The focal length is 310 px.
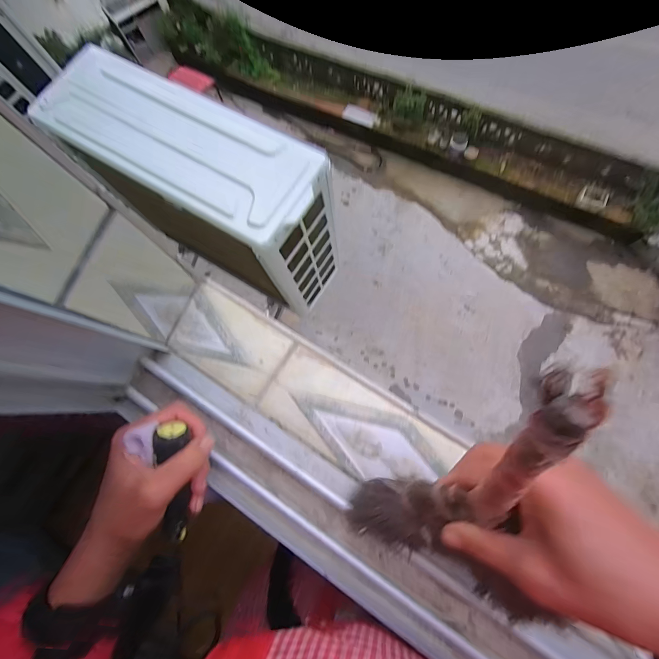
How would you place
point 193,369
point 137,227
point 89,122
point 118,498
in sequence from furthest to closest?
point 89,122, point 193,369, point 137,227, point 118,498

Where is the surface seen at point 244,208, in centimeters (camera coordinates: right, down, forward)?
(-18.3, -25.8, 66.7)

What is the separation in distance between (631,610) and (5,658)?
37.3cm

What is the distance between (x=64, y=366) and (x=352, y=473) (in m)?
0.278

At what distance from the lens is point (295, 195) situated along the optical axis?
2.189 ft

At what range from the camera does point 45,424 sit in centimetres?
108.3

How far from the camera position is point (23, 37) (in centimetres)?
107.0

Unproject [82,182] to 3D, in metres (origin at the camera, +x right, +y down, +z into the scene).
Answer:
(-0.169, -0.100, 0.214)

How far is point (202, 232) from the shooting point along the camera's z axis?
1257 millimetres

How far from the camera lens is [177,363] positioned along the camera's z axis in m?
0.344

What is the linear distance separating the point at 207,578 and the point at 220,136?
825 millimetres

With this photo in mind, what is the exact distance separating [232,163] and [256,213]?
0.150m

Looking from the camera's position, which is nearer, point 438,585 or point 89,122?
point 438,585

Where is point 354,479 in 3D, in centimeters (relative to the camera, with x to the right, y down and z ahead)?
(2.4, 14.7, 30.4)

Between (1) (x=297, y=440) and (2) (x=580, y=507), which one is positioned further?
(1) (x=297, y=440)

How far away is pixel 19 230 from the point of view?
0.608ft

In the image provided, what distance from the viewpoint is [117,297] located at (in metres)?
0.270

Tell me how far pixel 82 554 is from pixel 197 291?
25.5 cm

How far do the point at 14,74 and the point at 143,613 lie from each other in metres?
1.674

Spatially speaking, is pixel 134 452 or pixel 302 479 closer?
pixel 134 452

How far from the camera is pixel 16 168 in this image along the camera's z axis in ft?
0.581

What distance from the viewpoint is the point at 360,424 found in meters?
0.320

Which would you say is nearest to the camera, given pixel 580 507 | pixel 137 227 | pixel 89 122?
pixel 580 507
